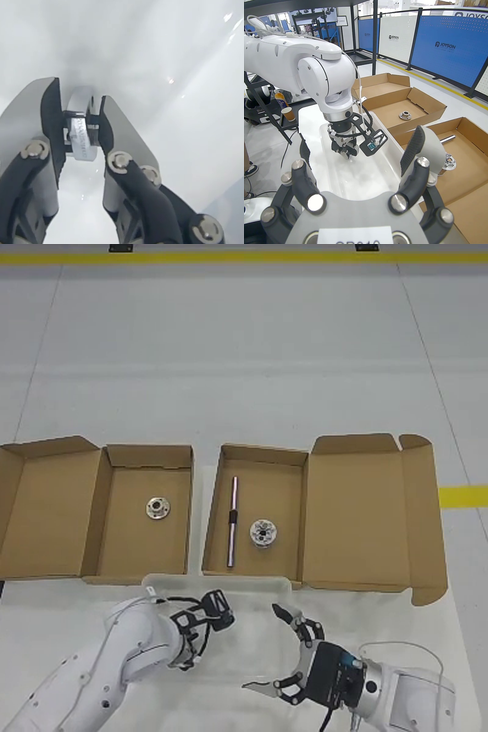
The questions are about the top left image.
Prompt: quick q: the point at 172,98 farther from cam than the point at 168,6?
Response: Yes.

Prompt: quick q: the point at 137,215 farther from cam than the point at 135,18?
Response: No.

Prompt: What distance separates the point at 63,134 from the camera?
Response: 117 mm.

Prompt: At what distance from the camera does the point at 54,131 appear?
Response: 107 mm.

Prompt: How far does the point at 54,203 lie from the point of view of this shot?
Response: 100 mm.

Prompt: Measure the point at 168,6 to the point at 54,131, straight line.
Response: 79 mm.

